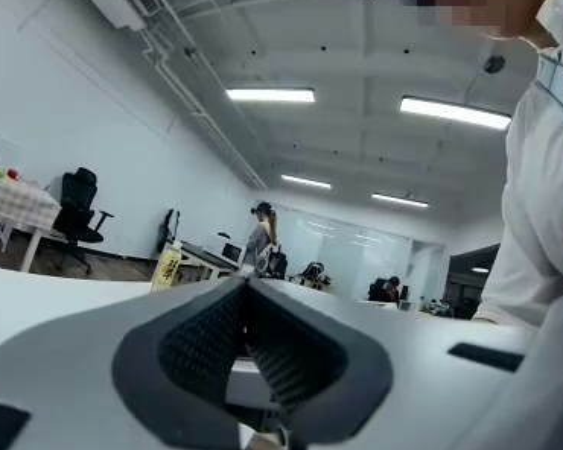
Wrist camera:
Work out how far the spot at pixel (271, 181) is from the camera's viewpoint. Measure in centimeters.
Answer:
Around 624.4cm
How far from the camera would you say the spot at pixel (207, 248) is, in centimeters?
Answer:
Around 278.4cm
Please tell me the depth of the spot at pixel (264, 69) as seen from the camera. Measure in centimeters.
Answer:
Around 298.8cm
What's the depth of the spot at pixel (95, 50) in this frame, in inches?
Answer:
Around 65.8in
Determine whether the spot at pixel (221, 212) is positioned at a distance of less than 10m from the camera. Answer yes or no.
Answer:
Yes
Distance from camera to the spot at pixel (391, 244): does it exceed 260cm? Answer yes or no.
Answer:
Yes
